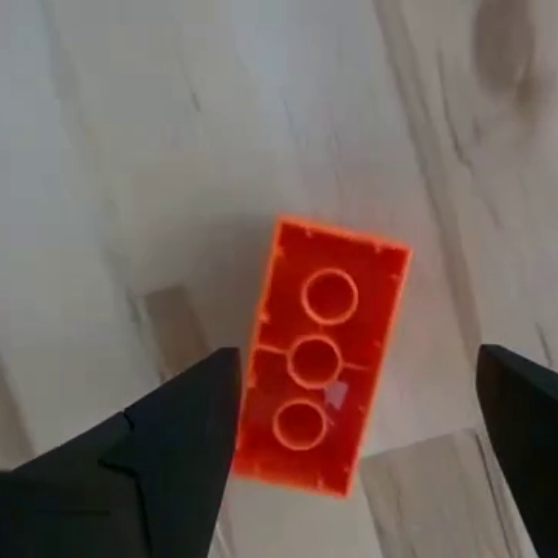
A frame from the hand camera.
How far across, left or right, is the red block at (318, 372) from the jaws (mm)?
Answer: 10 millimeters left
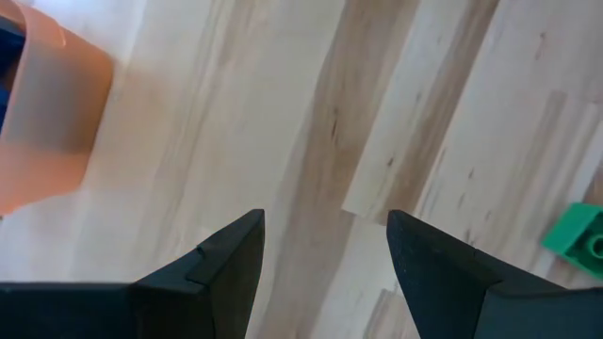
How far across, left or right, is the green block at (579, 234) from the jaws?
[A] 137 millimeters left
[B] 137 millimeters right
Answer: B
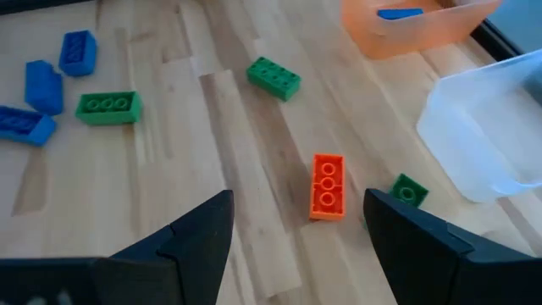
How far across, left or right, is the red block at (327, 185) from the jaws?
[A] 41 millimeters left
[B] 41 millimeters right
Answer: B
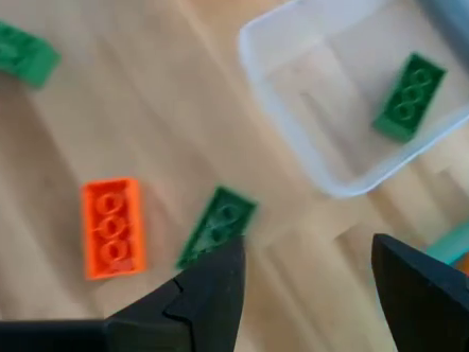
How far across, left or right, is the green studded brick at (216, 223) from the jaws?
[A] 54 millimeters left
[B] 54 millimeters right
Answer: A
